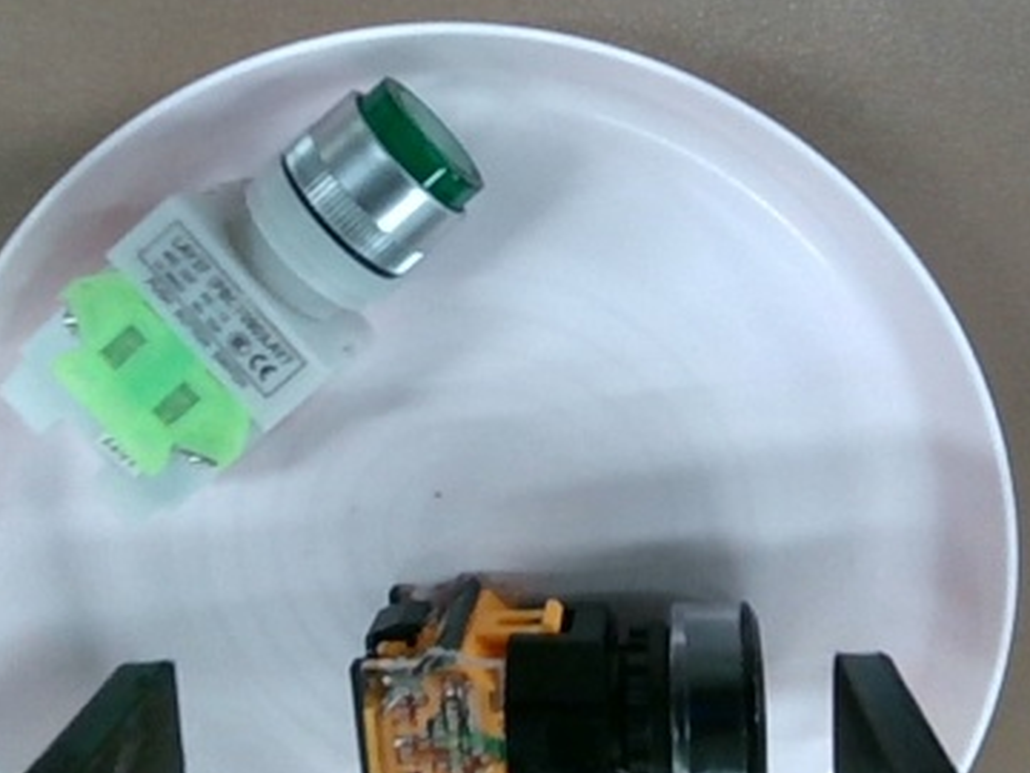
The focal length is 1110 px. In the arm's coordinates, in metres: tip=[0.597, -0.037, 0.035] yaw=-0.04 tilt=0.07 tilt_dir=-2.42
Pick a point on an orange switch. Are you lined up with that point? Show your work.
Orange switch: pixel (550, 708)
Where the gripper would land: (522, 591)
Gap right in the image: about 0.005 m
Gap up in the image: about -0.012 m
Image right, in the arm's axes = (cos(yaw), sin(yaw)) = (cos(-0.04), sin(-0.04)) = (0.999, -0.040)
Image up, in the arm's axes = (-sin(yaw), cos(yaw)) = (0.040, 0.999)
Move = gap right * image right + gap up * image up = 0.005 * (0.999, -0.040) + (-0.012) * (0.040, 0.999) = (0.005, -0.012) m
Goal = tip + move = (0.597, -0.037) + (0.005, -0.012) = (0.602, -0.049) m
Distance to move = sqrt(0.005^2 + (-0.012)^2) = 0.013 m
Lined up (within 0.02 m)? 0.013 < 0.02, so yes
